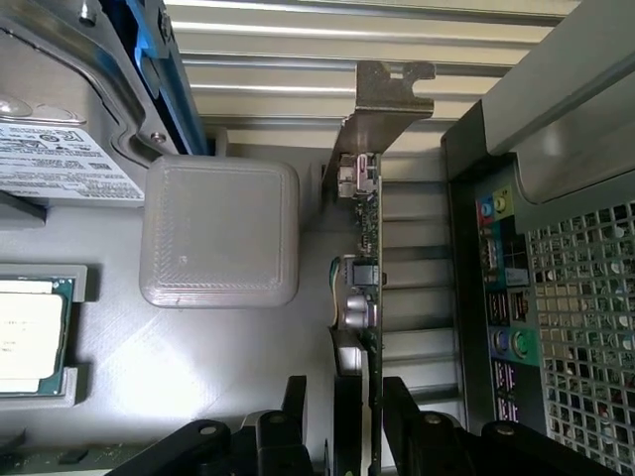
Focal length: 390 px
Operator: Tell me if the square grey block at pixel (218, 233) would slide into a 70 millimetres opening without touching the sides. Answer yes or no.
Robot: yes
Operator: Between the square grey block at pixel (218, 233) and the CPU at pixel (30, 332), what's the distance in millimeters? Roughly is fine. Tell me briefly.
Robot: Somewhere around 159 millimetres.
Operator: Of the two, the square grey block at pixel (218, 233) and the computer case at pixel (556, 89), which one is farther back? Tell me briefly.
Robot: The computer case, by depth.
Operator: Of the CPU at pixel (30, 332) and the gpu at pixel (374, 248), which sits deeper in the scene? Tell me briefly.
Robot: Probably the CPU.
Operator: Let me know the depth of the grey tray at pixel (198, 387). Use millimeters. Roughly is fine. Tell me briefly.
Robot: Roughly 195 millimetres.
